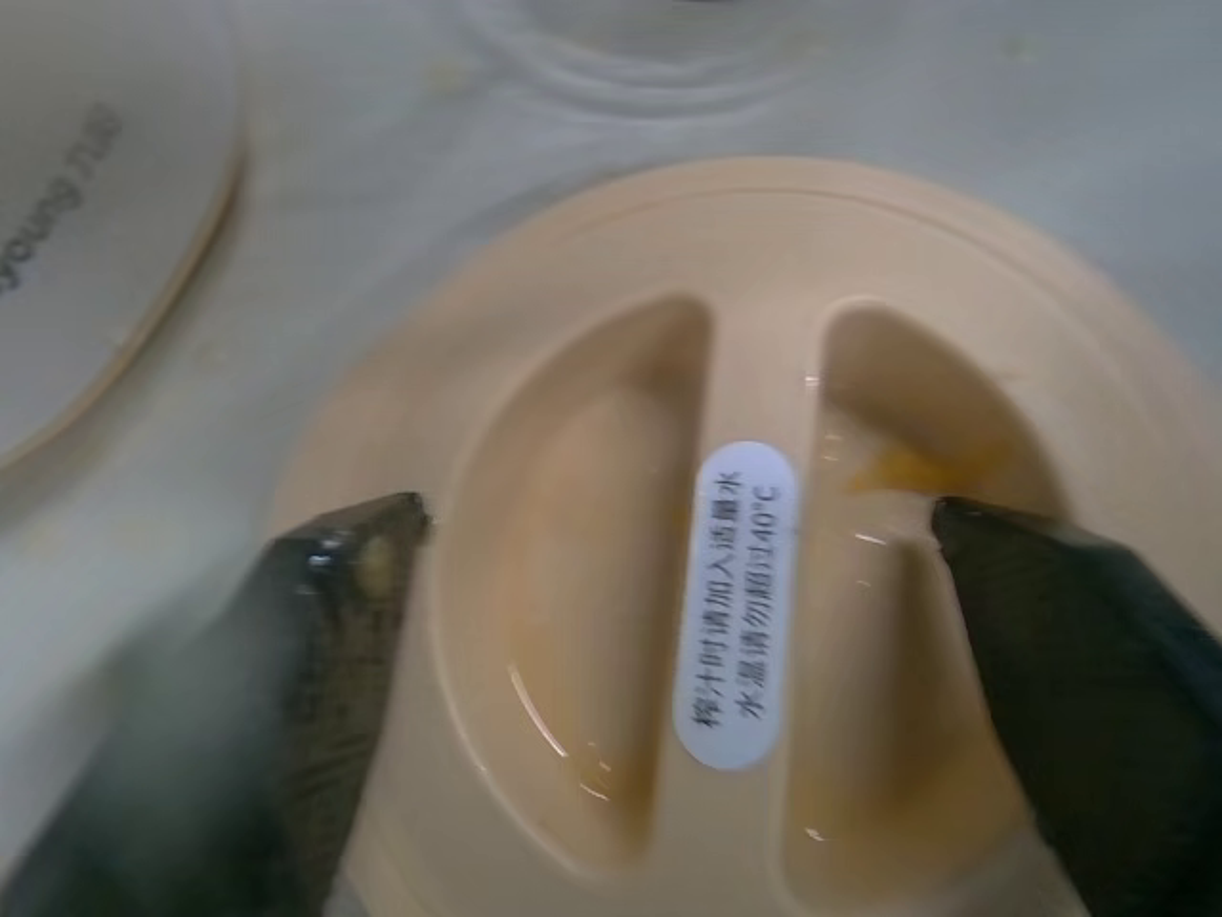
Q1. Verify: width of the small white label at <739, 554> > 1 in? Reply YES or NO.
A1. NO

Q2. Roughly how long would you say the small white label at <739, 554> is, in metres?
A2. 0.039 m

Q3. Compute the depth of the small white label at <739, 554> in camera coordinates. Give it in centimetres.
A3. 8.9 cm

